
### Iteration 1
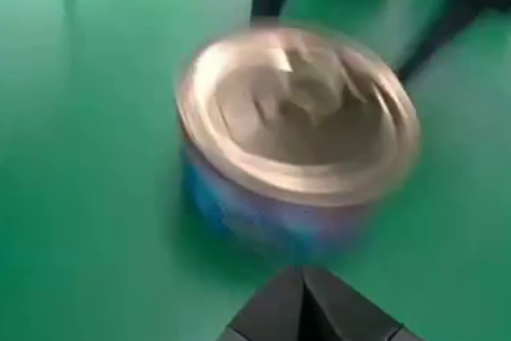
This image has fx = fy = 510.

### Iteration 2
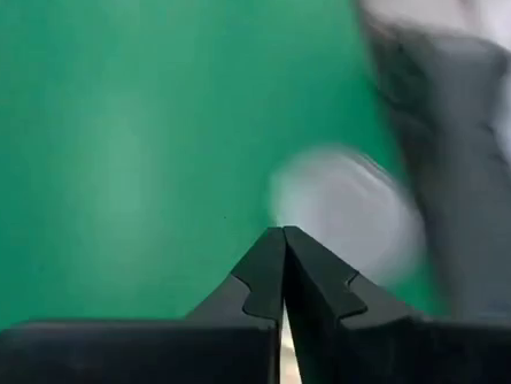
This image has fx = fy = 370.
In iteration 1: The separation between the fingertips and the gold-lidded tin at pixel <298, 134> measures 7 centimetres.
